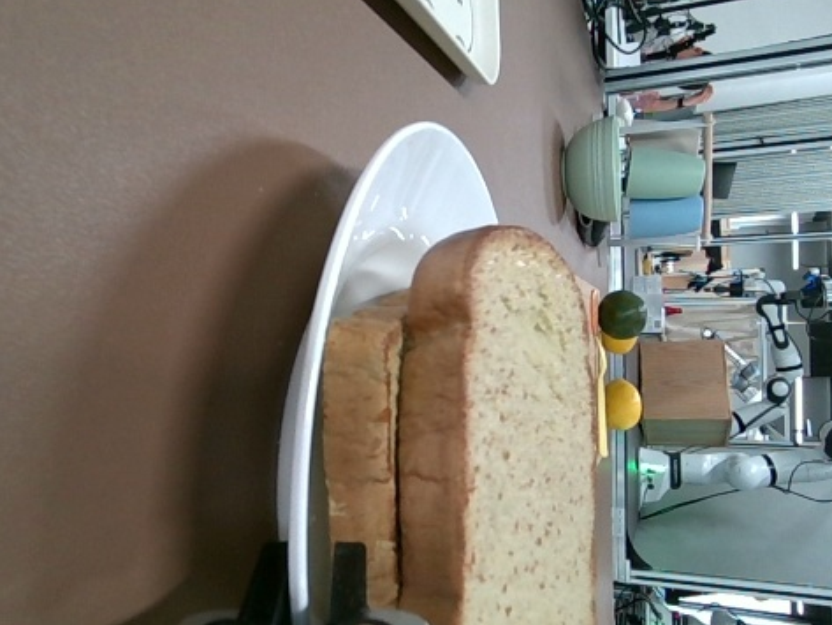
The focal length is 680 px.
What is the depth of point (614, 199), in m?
0.74
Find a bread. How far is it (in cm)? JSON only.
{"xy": [364, 342], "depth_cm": 16.5}
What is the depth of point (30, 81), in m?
0.12
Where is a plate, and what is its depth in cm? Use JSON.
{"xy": [419, 192], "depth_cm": 23.3}
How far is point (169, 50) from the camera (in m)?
0.15
